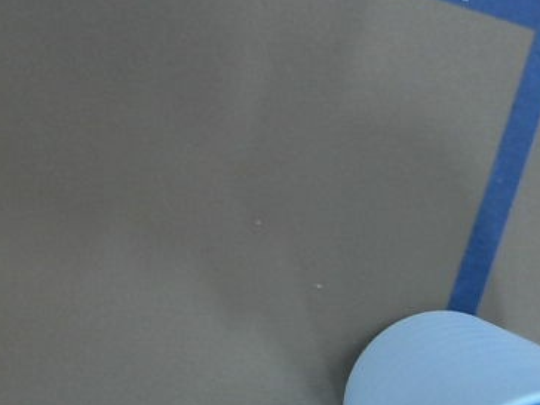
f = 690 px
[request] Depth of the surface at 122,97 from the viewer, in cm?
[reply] 19.0 cm
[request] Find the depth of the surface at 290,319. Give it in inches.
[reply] 8.2 in
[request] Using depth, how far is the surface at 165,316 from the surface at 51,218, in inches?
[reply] 1.7 in
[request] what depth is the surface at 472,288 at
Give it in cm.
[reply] 21.1 cm
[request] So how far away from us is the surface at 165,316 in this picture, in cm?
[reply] 20.5 cm
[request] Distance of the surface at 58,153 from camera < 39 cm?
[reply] yes
